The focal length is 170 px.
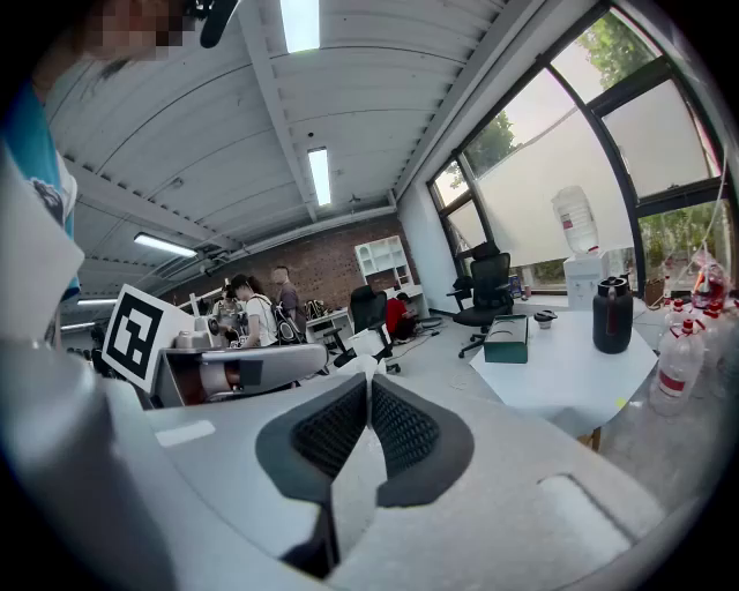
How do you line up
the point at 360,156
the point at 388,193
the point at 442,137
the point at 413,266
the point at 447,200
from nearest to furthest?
1. the point at 442,137
2. the point at 360,156
3. the point at 447,200
4. the point at 388,193
5. the point at 413,266

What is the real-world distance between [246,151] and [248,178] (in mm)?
453

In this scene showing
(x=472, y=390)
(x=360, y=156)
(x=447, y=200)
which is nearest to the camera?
(x=472, y=390)

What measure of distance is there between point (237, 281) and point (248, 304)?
26.3 cm

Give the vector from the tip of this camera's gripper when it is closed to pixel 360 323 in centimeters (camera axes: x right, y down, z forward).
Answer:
(-9.2, 33.5, 187.6)

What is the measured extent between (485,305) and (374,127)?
8.085 ft

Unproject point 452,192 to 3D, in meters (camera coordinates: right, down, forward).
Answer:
(1.338, -1.587, 2.469)

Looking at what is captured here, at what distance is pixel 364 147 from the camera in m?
1.935

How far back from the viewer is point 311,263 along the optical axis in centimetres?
355.0

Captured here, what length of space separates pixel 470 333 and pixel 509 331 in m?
1.930

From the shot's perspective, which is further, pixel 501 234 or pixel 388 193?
pixel 388 193

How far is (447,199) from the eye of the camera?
8.695ft

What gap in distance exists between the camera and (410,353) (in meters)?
2.206

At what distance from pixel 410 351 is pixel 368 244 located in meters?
2.214

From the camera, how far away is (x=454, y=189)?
2404mm

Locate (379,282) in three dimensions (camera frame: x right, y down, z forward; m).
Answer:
(0.207, -0.164, 3.659)

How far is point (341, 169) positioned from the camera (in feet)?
7.459

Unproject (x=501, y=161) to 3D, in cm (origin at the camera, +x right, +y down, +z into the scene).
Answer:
(150.8, -147.3, 143.7)

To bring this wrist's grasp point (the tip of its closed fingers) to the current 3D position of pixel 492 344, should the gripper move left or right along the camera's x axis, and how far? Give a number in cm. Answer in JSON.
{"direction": "right", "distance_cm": 41.5}

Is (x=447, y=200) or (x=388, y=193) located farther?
(x=388, y=193)

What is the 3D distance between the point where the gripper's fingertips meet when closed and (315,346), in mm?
61

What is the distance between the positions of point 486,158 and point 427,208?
1307 millimetres

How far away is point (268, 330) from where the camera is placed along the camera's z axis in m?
1.356

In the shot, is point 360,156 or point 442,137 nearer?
point 442,137

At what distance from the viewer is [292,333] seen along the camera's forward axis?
4.784 ft

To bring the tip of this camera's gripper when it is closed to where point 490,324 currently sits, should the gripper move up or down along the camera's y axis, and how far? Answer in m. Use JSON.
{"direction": "down", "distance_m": 0.257}

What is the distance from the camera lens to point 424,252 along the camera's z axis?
3360 mm
